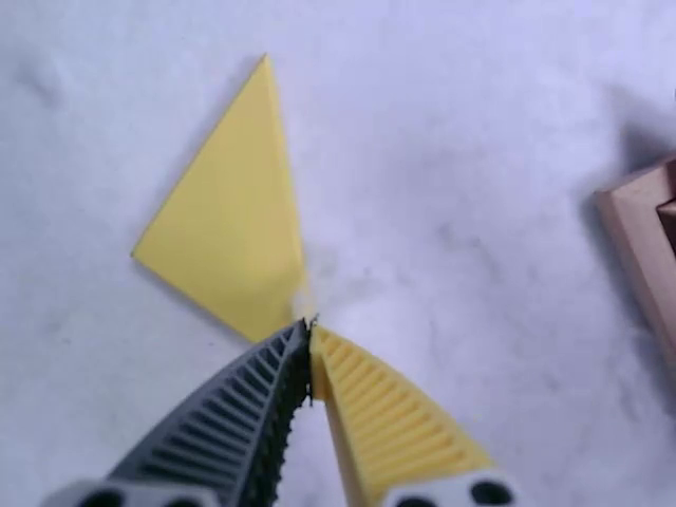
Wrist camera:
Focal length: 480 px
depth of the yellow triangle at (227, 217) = 14 centimetres
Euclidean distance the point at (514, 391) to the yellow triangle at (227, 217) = 10 centimetres
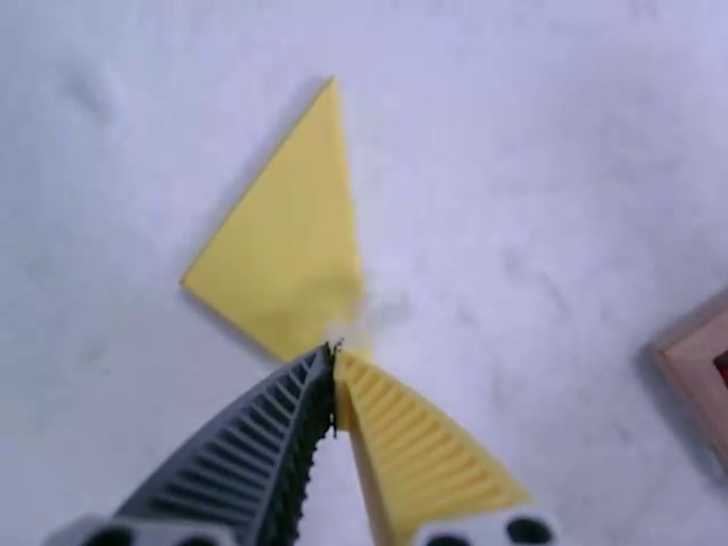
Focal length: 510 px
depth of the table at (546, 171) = 14 centimetres
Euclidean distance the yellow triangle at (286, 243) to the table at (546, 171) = 8 centimetres
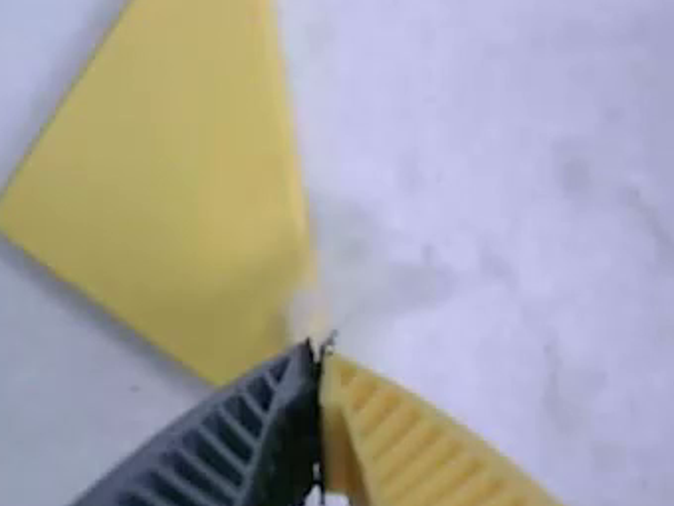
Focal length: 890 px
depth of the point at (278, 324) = 14 centimetres
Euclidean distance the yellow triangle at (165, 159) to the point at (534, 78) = 6 centimetres
